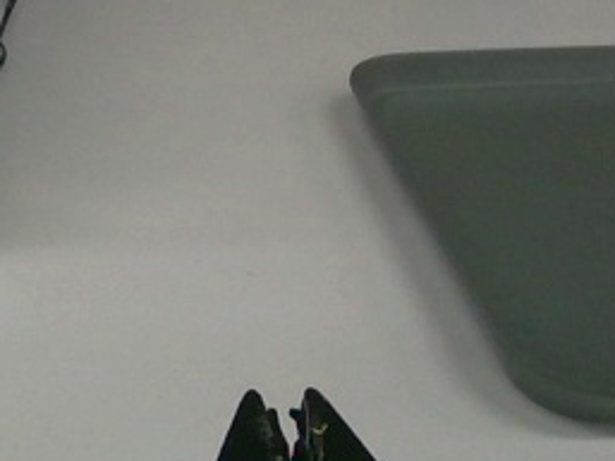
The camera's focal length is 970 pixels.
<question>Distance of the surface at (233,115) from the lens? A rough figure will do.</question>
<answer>473 millimetres</answer>
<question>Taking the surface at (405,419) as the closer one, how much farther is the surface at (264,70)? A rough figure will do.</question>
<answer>228 millimetres</answer>
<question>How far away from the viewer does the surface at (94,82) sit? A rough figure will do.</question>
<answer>494 millimetres</answer>
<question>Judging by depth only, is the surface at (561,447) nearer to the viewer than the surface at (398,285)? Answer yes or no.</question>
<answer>yes</answer>
